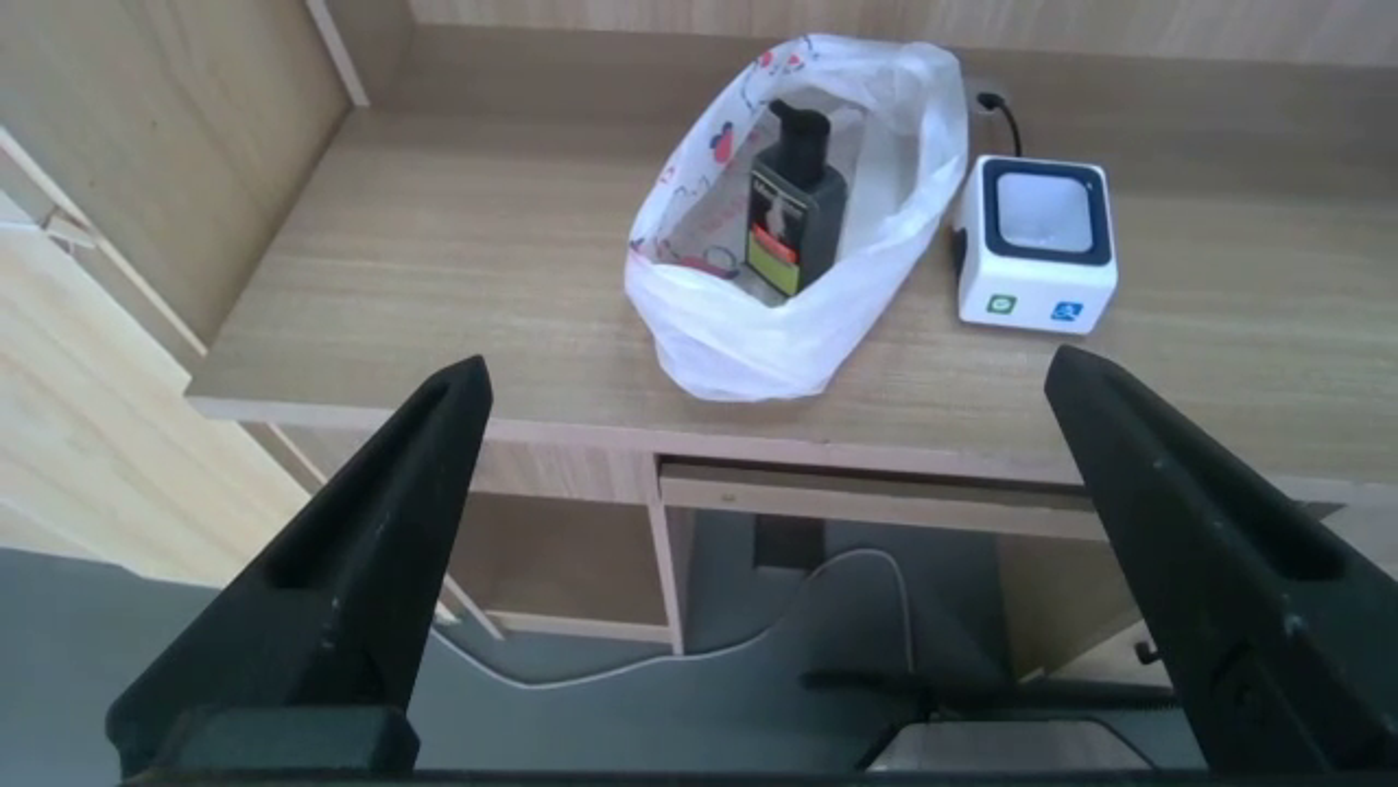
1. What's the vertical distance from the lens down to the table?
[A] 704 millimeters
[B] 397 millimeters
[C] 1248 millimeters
[B] 397 millimeters
